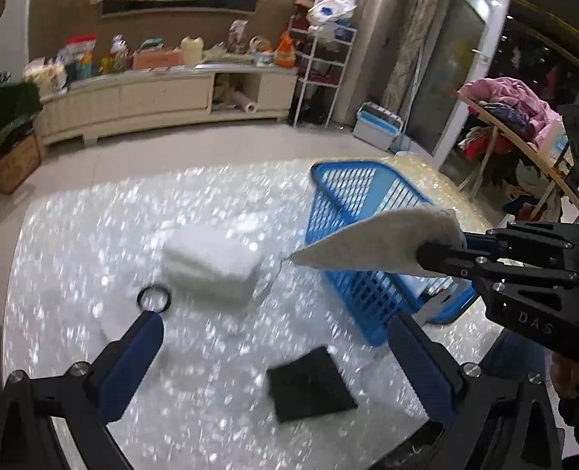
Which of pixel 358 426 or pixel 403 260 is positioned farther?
pixel 358 426

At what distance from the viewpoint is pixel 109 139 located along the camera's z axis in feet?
4.13

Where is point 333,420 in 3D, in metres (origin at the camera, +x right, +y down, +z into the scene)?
(0.055, 0.217, 0.253)

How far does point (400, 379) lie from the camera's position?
30.3 centimetres

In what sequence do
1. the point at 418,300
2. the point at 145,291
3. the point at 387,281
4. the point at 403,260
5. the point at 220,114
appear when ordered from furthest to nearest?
1. the point at 220,114
2. the point at 145,291
3. the point at 387,281
4. the point at 418,300
5. the point at 403,260

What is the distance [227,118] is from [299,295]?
1542 mm

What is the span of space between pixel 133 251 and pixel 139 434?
0.26m

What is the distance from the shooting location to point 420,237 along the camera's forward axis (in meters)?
0.17

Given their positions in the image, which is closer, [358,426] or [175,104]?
[358,426]

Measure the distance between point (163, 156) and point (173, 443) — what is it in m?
1.34

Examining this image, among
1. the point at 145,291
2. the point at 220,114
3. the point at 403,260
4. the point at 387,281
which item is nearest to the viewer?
the point at 403,260

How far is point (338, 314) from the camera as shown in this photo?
1.176 ft

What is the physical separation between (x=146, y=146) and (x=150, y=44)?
1.982ft

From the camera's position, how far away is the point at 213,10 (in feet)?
3.90

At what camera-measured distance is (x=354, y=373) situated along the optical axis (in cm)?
30.1

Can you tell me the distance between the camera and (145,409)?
210 millimetres

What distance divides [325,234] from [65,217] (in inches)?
17.49

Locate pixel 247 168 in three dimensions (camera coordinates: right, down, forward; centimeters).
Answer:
(-9.0, -14.3, 55.3)

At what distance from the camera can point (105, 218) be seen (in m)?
0.37

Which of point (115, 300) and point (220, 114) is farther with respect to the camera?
point (220, 114)

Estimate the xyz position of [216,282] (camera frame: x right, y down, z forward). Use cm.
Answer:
(-8.9, 5.9, 31.4)

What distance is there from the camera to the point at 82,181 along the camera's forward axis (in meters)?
0.99

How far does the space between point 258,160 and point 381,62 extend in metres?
1.38
